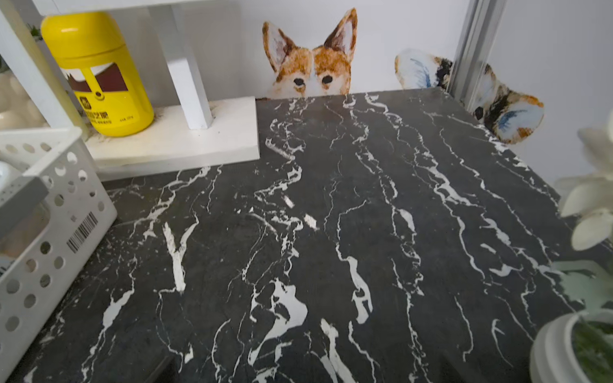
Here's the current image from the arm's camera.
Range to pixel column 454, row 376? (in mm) 82 millimeters
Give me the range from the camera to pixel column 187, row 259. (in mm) 224 millimeters
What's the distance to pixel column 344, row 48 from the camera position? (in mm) 457 millimeters
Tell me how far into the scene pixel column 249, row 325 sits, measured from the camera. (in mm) 180 millimeters
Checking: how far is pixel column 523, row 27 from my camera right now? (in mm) 415 millimeters
